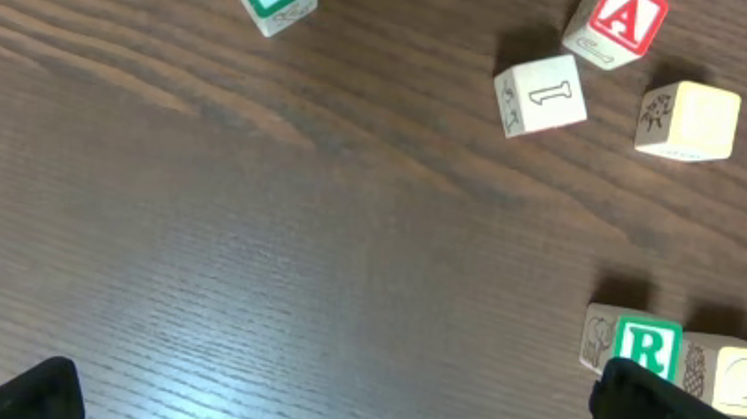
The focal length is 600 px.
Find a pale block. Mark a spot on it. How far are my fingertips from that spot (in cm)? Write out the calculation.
Where the fingertips would meet: at (326, 394), depth ≈ 9.5 cm
Pale block: at (539, 89), depth ≈ 26.5 cm
Forward = object depth − fingertip depth = 26.5 − 9.5 = 17.0 cm
Right of the fingertips ≈ 9.2 cm
Down from the fingertips ≈ -7.4 cm
Distance = √(forward² + right² + down²) = √(17.0² + 9.2² + (-7.4)²) = 20.7 cm
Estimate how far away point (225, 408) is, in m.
0.29
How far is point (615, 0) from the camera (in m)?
0.27
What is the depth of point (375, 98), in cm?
29.3
